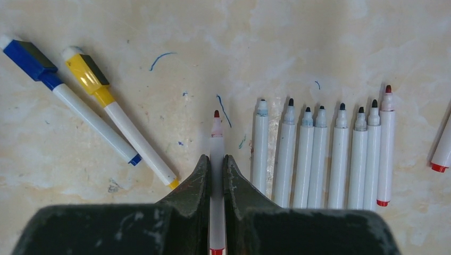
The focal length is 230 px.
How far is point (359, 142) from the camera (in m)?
0.157
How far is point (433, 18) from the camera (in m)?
0.147
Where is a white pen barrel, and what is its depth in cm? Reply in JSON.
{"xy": [61, 91], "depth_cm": 14.7}
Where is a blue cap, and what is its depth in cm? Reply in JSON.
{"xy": [135, 160], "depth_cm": 15.9}
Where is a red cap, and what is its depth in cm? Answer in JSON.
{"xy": [439, 168], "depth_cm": 16.2}
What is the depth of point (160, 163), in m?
0.163
